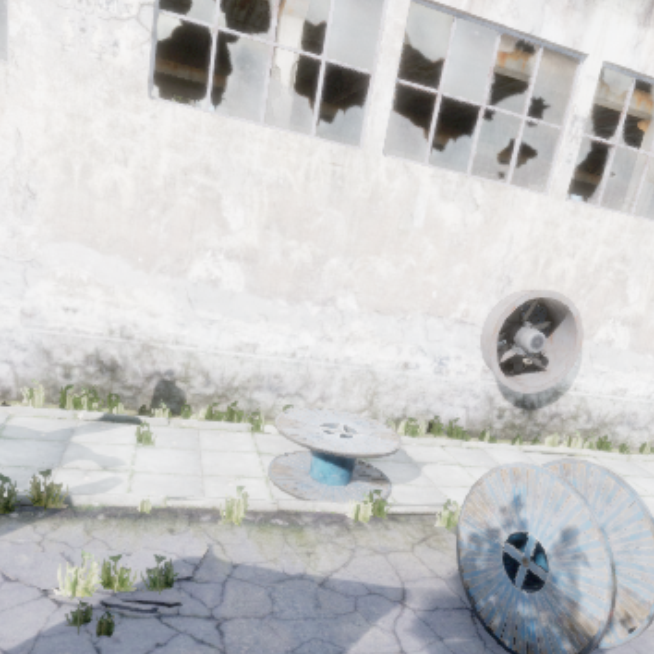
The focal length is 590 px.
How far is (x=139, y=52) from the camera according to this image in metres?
10.3

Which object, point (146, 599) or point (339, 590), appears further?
point (339, 590)

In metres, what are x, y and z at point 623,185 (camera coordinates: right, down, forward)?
(14.92, -6.90, 29.94)

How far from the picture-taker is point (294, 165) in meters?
11.1

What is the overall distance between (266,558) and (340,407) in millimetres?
5479

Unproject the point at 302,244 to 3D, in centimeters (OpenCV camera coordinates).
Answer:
(-43, -145, 1144)

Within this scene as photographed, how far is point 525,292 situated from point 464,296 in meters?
1.33

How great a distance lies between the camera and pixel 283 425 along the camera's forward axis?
9.24m

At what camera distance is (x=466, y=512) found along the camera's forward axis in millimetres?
6617

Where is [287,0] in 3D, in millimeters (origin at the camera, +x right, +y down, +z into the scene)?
(-736, -6412, 13003)

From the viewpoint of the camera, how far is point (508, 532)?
605cm

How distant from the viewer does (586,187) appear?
32812mm

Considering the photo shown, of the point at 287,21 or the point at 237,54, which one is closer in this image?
the point at 287,21

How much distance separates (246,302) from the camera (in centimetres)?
1141

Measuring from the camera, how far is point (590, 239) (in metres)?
12.8

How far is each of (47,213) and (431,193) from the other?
6.80 m

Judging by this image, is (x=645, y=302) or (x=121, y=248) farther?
(x=645, y=302)

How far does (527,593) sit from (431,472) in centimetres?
493

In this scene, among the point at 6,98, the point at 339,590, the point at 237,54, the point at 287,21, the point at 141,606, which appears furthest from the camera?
the point at 237,54

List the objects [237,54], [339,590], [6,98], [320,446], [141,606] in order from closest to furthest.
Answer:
1. [141,606]
2. [339,590]
3. [320,446]
4. [6,98]
5. [237,54]

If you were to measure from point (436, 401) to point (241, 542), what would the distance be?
659 centimetres

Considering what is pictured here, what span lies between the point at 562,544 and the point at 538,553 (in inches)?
41.3

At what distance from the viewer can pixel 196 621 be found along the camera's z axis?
570 cm
